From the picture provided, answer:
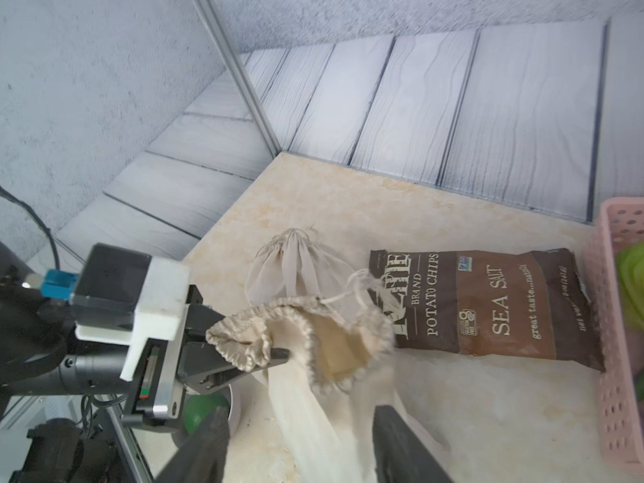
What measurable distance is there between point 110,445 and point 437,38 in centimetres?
101.2

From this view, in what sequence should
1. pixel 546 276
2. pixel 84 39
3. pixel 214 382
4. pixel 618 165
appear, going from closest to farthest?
pixel 214 382 < pixel 546 276 < pixel 618 165 < pixel 84 39

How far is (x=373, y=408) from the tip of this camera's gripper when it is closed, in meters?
0.112

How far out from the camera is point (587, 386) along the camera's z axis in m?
0.331

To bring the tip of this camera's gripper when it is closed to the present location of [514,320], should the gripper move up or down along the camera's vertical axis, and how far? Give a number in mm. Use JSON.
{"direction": "down", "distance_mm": 35}

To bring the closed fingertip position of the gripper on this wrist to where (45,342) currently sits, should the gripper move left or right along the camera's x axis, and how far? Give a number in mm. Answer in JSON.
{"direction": "left", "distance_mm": 176}

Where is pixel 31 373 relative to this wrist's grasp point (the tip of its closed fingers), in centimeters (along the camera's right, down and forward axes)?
(-19.0, 2.7, 7.1)

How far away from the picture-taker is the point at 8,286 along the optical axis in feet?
0.439

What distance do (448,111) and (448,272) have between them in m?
0.332

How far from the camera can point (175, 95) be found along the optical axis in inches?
28.32

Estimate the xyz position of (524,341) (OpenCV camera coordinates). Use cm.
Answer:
(24.2, 11.3, 34.0)

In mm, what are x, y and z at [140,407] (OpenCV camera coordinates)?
(-117, 100, 159)

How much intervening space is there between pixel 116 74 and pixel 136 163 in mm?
180

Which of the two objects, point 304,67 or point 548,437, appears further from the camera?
point 304,67

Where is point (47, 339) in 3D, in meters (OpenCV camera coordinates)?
(-0.182, 0.060, 0.161)

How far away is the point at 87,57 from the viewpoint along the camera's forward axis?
1.805 ft

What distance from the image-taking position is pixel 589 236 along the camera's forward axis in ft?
1.359

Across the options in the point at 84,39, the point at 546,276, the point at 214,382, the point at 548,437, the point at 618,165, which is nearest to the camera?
the point at 214,382

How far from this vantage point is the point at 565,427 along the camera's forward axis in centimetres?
31.6

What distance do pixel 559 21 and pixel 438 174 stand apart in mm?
308

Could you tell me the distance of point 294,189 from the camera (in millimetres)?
695

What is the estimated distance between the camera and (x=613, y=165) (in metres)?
0.437

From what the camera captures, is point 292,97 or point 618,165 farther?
point 292,97

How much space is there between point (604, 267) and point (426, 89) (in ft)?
1.440

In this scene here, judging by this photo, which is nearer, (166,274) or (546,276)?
(166,274)

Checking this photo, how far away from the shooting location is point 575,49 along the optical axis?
504 millimetres

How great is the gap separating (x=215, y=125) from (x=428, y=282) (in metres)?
0.628
